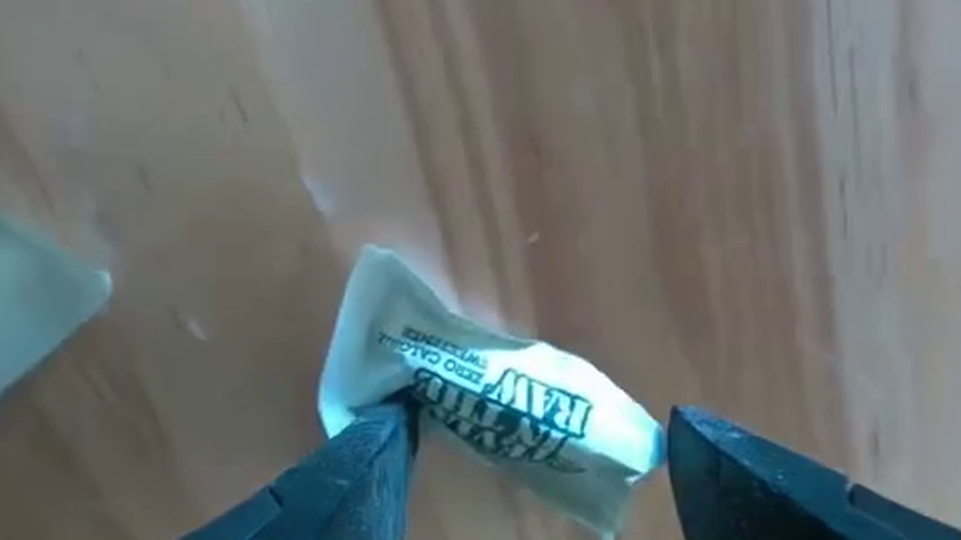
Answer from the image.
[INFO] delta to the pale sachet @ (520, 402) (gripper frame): left by 5 mm, then up by 9 mm, then back by 7 mm
